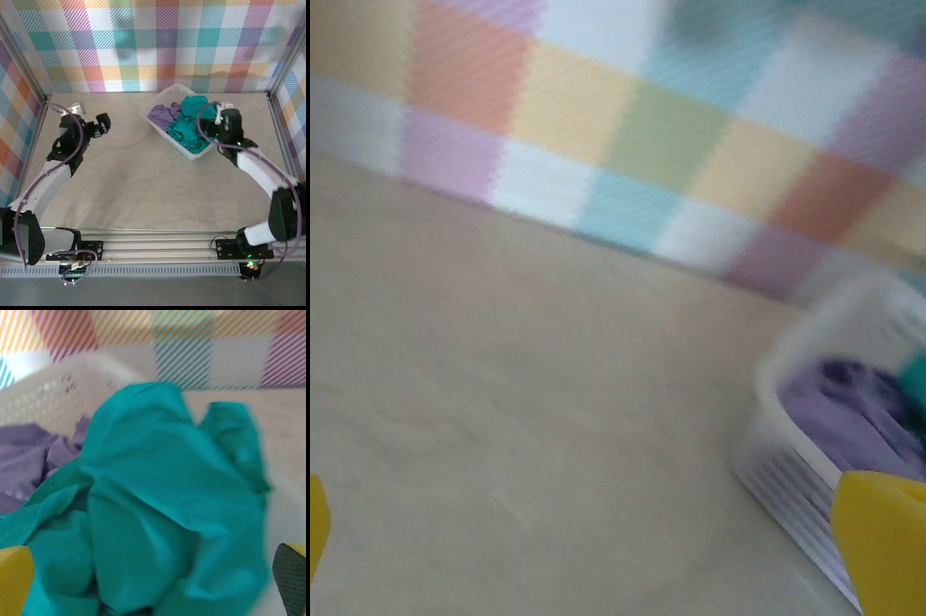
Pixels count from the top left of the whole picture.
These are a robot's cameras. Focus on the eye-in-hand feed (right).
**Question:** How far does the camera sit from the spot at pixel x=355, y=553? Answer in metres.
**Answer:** 0.261 metres

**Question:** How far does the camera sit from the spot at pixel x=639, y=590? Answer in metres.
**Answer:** 0.314 metres

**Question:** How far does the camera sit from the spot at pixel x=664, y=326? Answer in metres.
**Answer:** 0.477 metres

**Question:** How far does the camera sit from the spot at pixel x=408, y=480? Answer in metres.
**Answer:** 0.297 metres

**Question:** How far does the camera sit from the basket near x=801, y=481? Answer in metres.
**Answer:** 0.332 metres

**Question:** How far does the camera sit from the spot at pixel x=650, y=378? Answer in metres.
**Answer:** 0.430 metres

